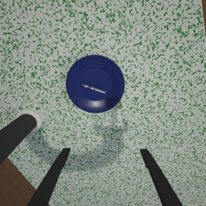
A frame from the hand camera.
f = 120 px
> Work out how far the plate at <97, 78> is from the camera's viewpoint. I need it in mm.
About 411 mm from the camera.
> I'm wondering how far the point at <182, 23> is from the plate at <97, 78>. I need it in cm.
The distance is about 30.3 cm.
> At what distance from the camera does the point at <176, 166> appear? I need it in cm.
55.4 cm.
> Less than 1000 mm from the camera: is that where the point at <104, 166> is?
yes
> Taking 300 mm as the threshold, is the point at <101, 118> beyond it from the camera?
yes
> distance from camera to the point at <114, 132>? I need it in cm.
Looks like 49.0 cm.
